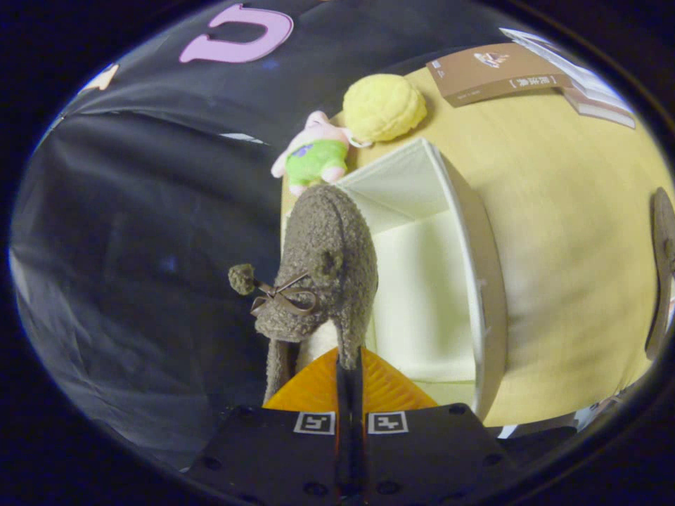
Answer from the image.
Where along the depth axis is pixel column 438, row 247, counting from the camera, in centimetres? 30.0 centimetres
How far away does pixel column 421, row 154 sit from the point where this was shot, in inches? 6.5 inches
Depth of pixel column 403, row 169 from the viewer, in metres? 0.187 metres
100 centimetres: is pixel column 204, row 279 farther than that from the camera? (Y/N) N
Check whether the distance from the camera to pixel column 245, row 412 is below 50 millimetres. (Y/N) N
